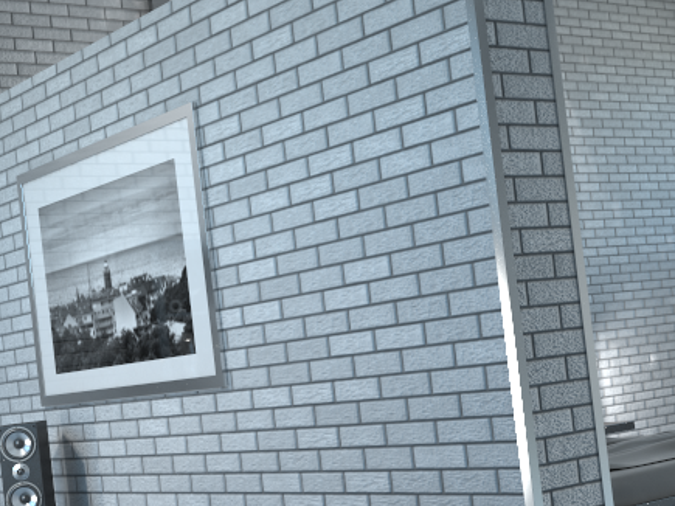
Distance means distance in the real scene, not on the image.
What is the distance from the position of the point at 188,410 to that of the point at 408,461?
1251mm

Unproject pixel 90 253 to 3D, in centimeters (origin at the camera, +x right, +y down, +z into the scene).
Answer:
(-99, 1, 557)

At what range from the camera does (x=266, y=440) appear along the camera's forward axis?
15.3 feet

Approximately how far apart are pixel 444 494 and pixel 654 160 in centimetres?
763

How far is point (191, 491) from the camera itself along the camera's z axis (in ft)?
16.6

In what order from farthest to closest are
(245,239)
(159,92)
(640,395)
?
(640,395), (159,92), (245,239)

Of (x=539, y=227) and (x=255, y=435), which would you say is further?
(x=255, y=435)

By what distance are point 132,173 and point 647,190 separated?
21.6ft

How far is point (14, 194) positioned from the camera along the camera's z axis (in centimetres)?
615

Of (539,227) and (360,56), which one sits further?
(360,56)

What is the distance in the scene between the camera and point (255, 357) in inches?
185

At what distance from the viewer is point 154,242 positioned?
203 inches

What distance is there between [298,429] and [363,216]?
79 cm

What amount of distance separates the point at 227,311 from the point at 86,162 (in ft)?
3.69

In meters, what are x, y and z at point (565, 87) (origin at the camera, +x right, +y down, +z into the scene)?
(1.75, -1.27, 10.57)

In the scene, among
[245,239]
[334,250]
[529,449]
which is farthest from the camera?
[245,239]

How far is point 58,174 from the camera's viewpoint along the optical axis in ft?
18.9

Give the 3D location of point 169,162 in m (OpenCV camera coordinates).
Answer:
(-0.61, -0.33, 5.05)

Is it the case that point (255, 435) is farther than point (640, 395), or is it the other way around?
point (640, 395)

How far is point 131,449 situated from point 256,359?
999 millimetres

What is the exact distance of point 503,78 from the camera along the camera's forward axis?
12.4ft

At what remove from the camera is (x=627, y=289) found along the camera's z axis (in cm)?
1070

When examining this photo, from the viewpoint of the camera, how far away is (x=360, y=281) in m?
4.21
